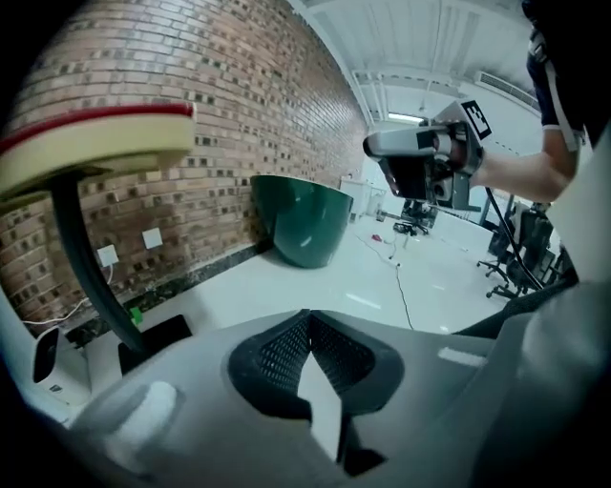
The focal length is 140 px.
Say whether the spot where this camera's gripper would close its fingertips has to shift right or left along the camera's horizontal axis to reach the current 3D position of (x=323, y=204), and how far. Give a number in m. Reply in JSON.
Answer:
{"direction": "right", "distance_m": 0.067}

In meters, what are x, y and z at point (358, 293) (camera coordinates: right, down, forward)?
(0.344, 0.359, 0.917)

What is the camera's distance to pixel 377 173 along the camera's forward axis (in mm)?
3503

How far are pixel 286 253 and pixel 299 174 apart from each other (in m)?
0.875

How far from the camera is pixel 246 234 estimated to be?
1077 millimetres

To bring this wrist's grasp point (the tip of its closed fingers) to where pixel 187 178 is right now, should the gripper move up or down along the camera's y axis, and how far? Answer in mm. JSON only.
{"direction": "up", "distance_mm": 374}

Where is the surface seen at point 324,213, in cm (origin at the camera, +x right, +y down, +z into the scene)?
(8.4, -14.1, 73.2)

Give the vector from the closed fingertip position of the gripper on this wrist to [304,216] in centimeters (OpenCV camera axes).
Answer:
(-2.7, -17.5, 62.8)

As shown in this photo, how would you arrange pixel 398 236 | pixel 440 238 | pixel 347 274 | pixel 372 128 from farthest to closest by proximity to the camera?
1. pixel 372 128
2. pixel 440 238
3. pixel 398 236
4. pixel 347 274

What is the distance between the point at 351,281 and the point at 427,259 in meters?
1.274

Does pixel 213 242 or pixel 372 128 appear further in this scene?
pixel 372 128

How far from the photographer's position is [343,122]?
190.1 centimetres

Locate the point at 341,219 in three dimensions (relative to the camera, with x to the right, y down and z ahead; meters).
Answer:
(0.196, -0.121, 0.827)

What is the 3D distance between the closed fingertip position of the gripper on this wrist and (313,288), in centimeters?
86.1

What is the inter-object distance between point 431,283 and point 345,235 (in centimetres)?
118.2

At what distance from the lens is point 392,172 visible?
177mm

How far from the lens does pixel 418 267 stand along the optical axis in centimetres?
131.2

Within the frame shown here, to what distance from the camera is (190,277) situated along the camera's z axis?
0.728 metres

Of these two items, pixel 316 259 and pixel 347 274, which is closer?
pixel 316 259

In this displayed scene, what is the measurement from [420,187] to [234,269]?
1.133 m

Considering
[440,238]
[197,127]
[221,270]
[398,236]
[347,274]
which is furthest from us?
[440,238]

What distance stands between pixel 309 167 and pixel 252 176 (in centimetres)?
100.2

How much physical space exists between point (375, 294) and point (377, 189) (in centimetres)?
319.6

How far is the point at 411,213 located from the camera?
2.813m

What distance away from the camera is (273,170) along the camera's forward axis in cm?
110.4

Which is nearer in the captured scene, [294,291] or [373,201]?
[294,291]

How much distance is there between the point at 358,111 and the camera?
2325 mm
